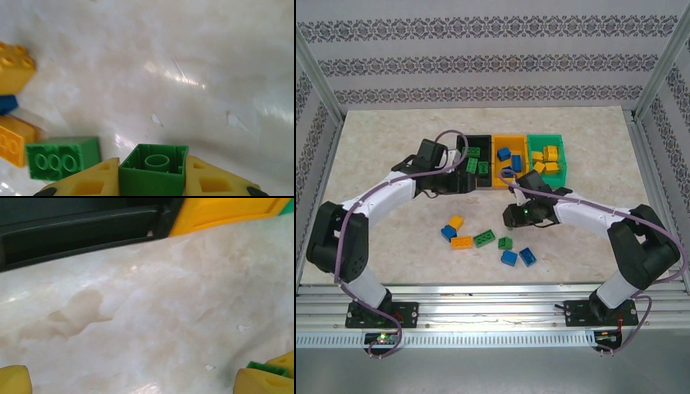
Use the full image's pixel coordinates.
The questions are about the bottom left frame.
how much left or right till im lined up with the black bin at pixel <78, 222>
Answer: 1.1in to the left
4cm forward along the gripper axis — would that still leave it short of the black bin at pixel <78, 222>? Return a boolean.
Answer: true
